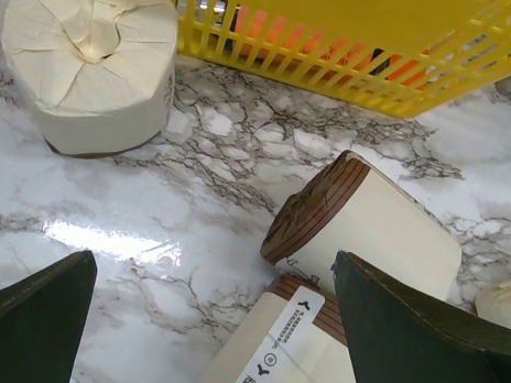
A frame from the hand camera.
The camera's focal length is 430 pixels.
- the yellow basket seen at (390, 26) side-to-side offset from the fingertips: right: 11.5 cm
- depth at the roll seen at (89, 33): 28.8 cm
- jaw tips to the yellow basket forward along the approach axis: 20.0 cm
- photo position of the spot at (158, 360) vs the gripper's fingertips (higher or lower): lower
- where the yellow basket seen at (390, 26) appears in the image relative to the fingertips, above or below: above
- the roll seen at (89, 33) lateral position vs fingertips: left: 8.8 cm
